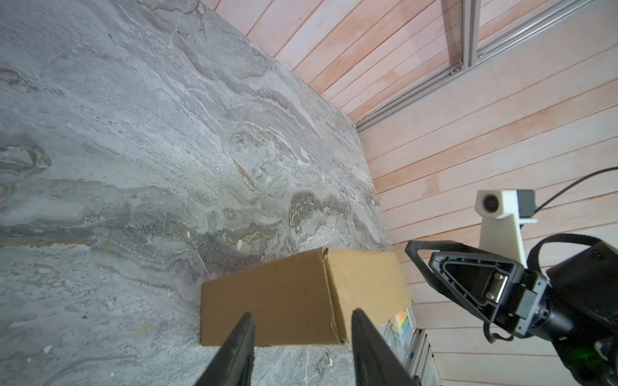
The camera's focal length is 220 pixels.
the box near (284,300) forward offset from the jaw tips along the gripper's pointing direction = 3 cm
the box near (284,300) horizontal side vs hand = Left
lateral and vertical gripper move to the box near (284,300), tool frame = 1 cm to the left; 3 cm down
